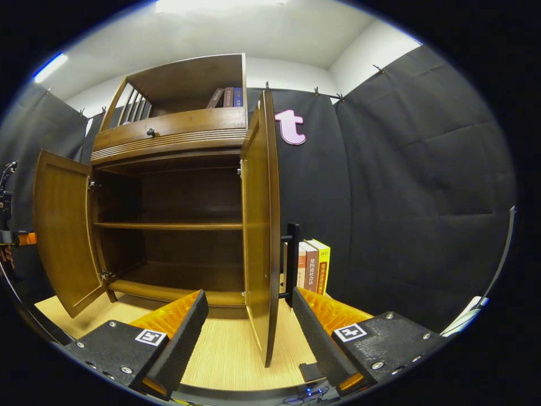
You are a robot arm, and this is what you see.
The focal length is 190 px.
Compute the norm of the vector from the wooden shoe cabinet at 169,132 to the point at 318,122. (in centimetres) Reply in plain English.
The actual distance between the wooden shoe cabinet at 169,132 and the point at 318,122 is close to 107.7 cm.
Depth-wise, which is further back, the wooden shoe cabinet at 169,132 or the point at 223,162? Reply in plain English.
Of the wooden shoe cabinet at 169,132 and the point at 223,162, the camera is farther from the point at 223,162.
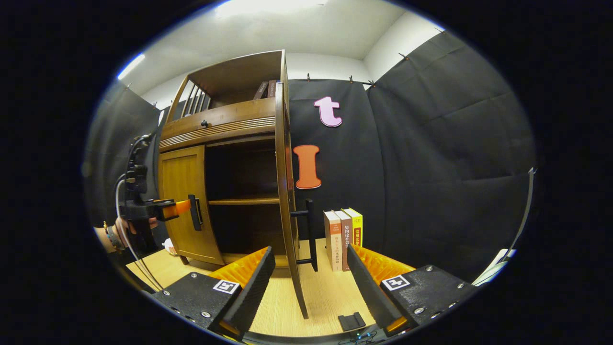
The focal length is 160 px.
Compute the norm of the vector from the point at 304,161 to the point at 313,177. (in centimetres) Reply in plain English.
The actual distance between the point at 304,161 and the point at 313,177 is close to 13.8 cm.
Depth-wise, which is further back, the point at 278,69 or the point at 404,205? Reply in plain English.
Of the point at 278,69 and the point at 404,205, the camera is farther from the point at 404,205.
